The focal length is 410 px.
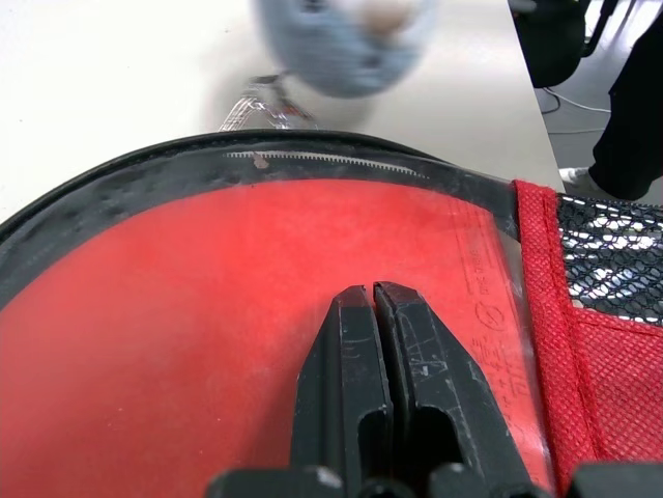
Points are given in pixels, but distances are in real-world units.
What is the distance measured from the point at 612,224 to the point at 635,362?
0.043m

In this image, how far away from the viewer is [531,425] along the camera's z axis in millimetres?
89

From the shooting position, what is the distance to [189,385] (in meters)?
0.096

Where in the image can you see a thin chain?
(259, 102)

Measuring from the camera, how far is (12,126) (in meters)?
0.186

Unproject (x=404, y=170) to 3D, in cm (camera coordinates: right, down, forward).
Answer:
(2.5, -2.7, 13.9)

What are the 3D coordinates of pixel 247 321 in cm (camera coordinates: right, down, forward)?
(-2.2, 1.8, 10.7)

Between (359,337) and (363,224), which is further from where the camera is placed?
(363,224)

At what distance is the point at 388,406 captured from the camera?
2.39 inches

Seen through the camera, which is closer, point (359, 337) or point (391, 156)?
point (359, 337)

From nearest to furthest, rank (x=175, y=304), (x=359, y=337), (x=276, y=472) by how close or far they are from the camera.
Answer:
(x=276, y=472) → (x=359, y=337) → (x=175, y=304)

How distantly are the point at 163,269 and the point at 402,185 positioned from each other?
0.079 metres

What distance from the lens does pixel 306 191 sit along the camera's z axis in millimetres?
136

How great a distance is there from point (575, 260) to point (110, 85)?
22.4 cm

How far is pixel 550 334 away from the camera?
100mm

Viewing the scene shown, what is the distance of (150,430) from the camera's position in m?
0.090

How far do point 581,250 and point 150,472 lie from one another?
126 mm

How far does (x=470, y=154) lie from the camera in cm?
17.8
